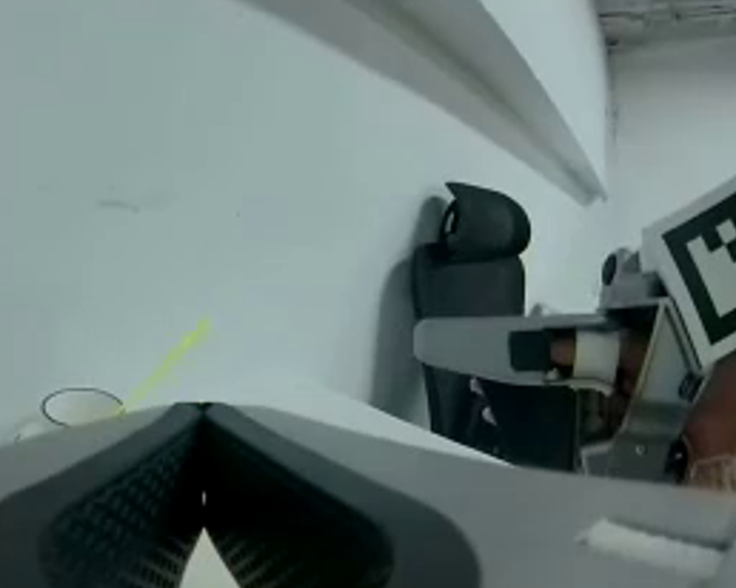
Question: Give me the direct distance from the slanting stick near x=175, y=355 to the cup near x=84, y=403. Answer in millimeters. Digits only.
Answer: 150

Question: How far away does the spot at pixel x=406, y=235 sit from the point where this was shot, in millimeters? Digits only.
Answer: 943

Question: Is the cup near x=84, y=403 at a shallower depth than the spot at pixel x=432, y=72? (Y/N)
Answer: Y

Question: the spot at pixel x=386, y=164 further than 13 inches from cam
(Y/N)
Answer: Y

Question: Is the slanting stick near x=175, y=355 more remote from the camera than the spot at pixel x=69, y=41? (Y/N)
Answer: Y

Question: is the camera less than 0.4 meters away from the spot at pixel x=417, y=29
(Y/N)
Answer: N

